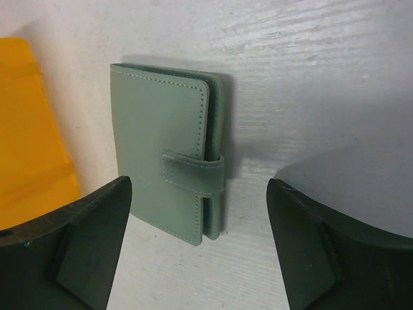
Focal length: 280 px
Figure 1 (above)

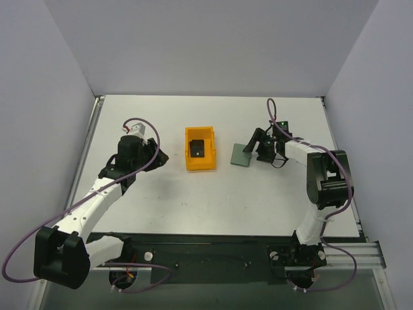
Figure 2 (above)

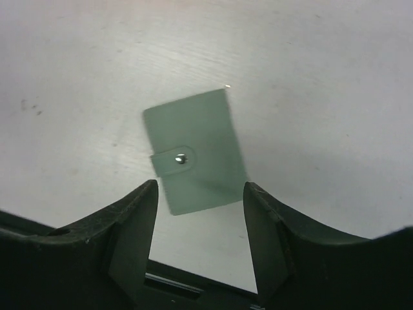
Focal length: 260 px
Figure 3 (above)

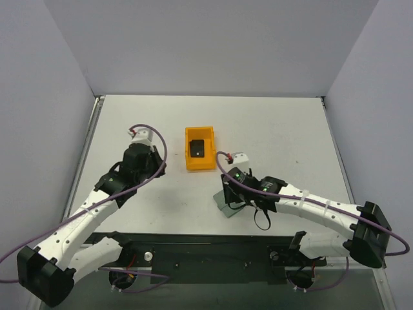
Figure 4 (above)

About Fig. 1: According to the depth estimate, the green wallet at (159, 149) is 16.3 centimeters from the camera.
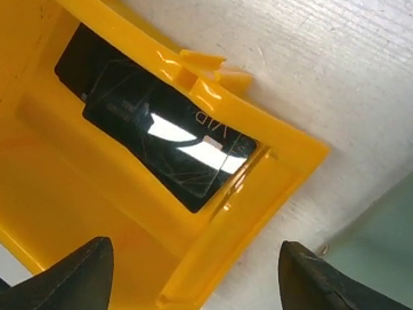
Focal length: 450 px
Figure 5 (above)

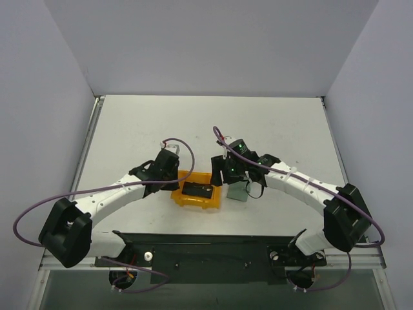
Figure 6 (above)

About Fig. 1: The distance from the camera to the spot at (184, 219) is 17.4 centimeters.
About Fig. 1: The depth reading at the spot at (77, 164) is 25.0 centimeters.
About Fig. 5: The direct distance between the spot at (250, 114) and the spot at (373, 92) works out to 8.4 centimeters.
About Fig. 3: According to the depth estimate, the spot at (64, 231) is 7.3 centimeters from the camera.
